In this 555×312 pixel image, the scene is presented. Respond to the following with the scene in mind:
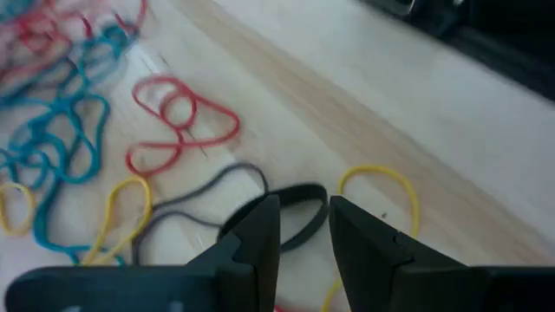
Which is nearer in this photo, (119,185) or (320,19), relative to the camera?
(119,185)

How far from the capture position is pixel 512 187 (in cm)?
12.9

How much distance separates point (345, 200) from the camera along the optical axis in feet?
0.333

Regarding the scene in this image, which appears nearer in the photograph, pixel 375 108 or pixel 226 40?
pixel 375 108

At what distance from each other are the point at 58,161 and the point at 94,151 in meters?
0.026

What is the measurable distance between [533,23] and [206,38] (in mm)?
209

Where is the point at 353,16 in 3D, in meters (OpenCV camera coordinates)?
(0.051, -0.099, 0.194)

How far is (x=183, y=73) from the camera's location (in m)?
0.198

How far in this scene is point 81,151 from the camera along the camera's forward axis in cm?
18.3

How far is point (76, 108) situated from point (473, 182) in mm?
253

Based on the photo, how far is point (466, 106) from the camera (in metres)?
0.151

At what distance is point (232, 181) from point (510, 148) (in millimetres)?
142

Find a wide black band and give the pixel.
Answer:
(290,217)

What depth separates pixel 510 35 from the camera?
163mm

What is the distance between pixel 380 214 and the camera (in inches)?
5.29

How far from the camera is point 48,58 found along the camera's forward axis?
233 millimetres

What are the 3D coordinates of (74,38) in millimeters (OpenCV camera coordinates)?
(-177, -103, 239)

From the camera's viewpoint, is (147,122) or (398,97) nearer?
(398,97)
